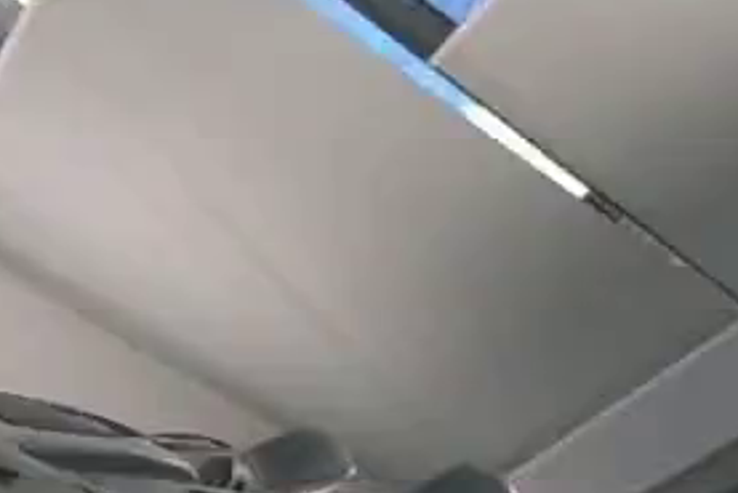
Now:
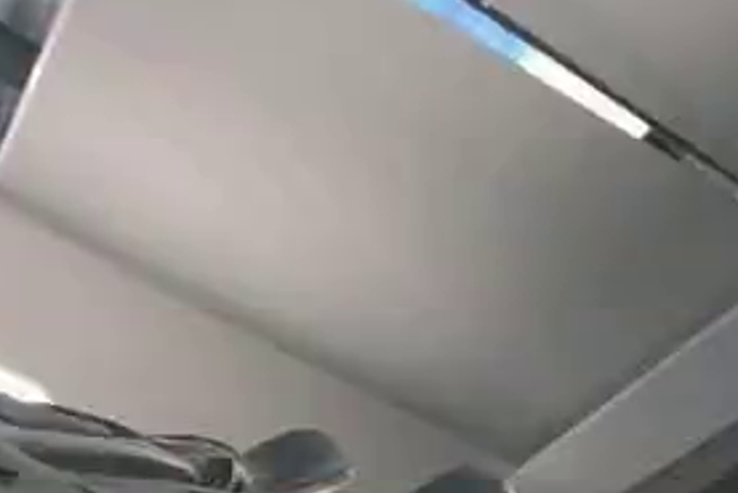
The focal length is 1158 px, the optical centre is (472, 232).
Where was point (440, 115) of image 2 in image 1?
[384, 163]
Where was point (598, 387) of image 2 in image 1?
[525, 442]
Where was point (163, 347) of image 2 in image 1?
[89, 379]
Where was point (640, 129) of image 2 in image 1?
[580, 190]
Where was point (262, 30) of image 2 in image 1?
[211, 68]
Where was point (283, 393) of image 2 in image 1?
[208, 431]
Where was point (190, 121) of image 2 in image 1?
[132, 153]
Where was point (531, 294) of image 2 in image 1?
[464, 345]
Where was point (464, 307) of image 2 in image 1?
[397, 355]
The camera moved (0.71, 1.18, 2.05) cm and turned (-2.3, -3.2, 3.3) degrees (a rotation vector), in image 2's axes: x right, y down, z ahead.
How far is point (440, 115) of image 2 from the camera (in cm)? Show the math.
Match in image 1: (384, 163)
Lens distortion: small
With the camera's turn undone = (384, 163) rotated by (2.3, 3.2, -3.3) degrees = (443, 120)
Shift in y = 120 - 115 = 5 px, too small to triangulate
Depth: about 347.2 cm
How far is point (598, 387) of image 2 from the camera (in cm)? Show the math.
Match in image 1: (525, 442)
Lens distortion: small
With the camera's turn undone = (525, 442) rotated by (2.3, 3.2, -3.3) degrees = (600, 390)
Shift in y = 390 - 387 = 3 px, too small to triangulate
Depth: about 415.5 cm
